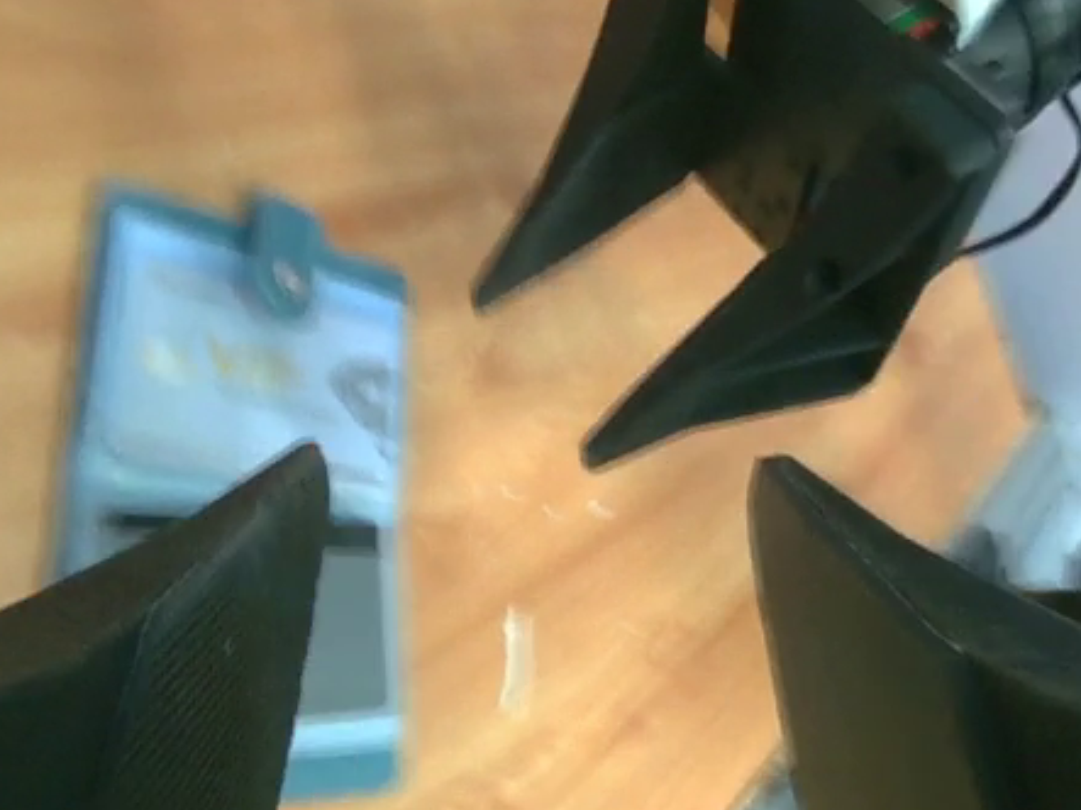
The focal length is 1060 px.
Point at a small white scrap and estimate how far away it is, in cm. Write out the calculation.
Pixel: (518, 635)
Endpoints: (514, 711), (520, 614)
Size in the image = √((520 - 514)² + (711 - 614)²) = 97 px
Physical size ≈ 3.1 cm
Depth = focal length × physical size / size in the image = 1060 × 3.1 / 97 = 33.9 cm
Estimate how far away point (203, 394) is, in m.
0.279
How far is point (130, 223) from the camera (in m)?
0.277
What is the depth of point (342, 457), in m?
0.307
